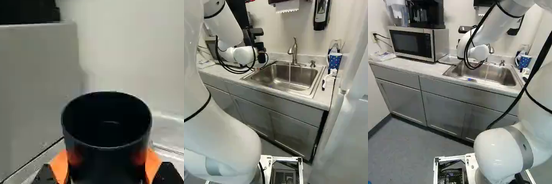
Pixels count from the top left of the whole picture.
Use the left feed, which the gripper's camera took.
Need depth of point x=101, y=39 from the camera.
22.7 in
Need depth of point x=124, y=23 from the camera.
20.7 in
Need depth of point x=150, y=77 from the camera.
20.7 in
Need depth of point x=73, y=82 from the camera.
21.6 in
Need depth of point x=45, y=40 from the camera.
17.4 in
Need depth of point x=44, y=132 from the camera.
18.8 in
